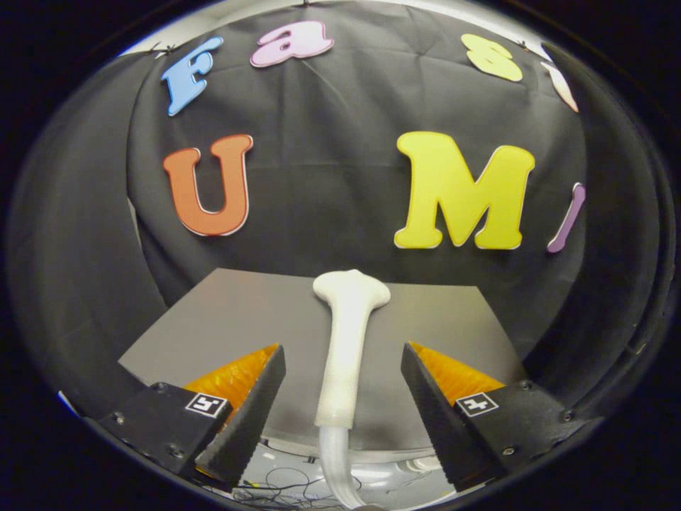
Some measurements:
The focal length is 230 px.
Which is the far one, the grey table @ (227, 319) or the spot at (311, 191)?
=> spot at (311, 191)
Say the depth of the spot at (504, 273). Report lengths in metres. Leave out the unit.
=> 0.459
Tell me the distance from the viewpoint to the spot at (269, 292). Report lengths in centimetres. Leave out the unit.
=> 32.5
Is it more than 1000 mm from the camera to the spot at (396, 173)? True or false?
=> False.
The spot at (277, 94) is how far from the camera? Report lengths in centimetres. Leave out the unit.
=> 34.4
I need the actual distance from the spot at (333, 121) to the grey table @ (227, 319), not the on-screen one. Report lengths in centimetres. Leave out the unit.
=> 43.9
